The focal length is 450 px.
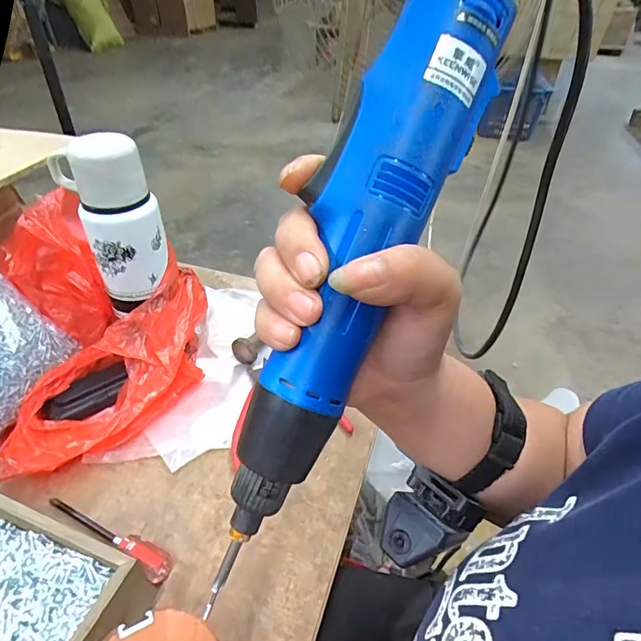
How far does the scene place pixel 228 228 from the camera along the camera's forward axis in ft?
7.330

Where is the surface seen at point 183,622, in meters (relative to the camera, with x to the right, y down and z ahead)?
(-0.078, 0.172, 0.255)

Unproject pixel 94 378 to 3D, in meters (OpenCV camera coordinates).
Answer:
(-0.251, 0.064, 0.496)

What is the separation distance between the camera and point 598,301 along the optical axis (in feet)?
6.241

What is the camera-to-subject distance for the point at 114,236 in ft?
1.388

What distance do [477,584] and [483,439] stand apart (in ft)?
0.219

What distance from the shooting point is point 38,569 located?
310 mm

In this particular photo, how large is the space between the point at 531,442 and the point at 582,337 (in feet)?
5.640

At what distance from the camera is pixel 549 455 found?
0.832 feet

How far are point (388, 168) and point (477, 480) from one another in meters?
0.176

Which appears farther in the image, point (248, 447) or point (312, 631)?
point (312, 631)

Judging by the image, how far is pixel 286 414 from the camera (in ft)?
0.564

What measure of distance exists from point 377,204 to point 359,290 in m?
0.034

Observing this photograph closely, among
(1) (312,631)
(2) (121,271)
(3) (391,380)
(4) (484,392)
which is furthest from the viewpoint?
(2) (121,271)

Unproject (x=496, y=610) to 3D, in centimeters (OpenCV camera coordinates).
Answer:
(7.1, 11.7, 18.0)

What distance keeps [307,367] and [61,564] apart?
269mm

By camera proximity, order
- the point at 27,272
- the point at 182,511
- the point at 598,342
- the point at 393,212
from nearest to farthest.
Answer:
the point at 393,212 < the point at 182,511 < the point at 27,272 < the point at 598,342

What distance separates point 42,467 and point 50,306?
0.180 m

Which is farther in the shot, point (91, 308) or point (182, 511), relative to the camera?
point (91, 308)

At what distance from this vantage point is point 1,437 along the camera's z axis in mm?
446

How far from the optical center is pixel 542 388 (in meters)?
1.520

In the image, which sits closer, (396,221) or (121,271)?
(396,221)

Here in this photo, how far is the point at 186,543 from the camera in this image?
38.3 centimetres
